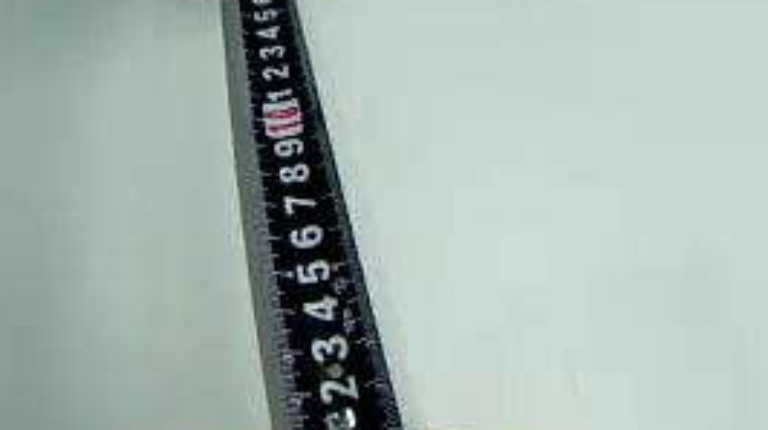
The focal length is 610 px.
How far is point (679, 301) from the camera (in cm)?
14.0
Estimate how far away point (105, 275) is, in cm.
15.7
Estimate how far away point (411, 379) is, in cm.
13.6
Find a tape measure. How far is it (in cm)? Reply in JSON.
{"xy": [324, 344], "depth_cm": 13.3}
